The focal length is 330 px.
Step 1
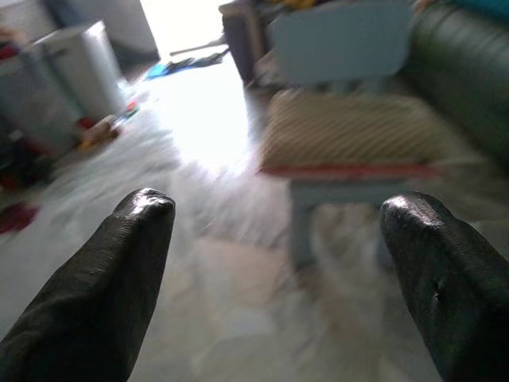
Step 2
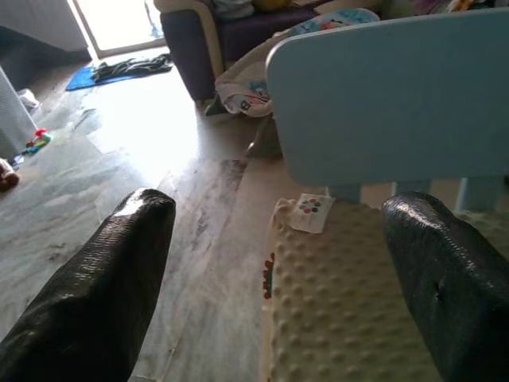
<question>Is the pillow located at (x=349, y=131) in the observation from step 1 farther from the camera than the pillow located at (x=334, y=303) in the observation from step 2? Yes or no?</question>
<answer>Yes</answer>
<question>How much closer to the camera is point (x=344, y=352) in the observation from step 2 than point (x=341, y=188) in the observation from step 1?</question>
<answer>0.515 meters</answer>
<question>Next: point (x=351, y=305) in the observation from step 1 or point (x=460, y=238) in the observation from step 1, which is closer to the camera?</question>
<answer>Point (x=460, y=238) in the observation from step 1</answer>
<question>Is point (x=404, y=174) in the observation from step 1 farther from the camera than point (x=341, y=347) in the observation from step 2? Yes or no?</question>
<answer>Yes</answer>
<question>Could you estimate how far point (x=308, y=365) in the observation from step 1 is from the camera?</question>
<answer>Around 0.803 meters</answer>
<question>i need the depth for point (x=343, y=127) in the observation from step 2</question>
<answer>Around 0.398 meters</answer>
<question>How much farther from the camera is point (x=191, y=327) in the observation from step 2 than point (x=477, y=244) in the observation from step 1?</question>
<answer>0.742 meters</answer>
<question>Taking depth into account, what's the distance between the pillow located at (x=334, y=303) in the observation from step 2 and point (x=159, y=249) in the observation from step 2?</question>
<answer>Around 0.308 meters</answer>
